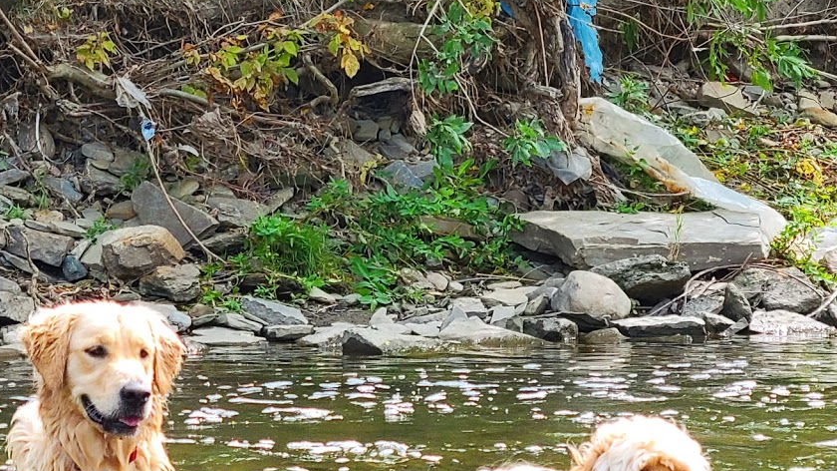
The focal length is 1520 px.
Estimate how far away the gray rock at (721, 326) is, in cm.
1539.1
